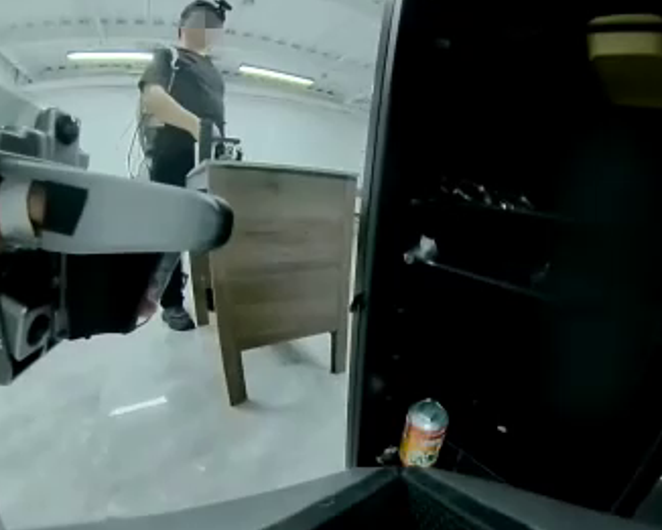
point [240, 455] distance to camera = 800 mm
point [313, 313] range from camera = 1230 mm
point [143, 399] observed depth = 1022 mm
point [256, 388] camera distance = 1143 mm
line length point [313, 313] to point [240, 455] = 590 mm
nearer the camera, point [260, 226] or point [374, 200] = point [374, 200]
measured depth of point [317, 271] = 1199 mm
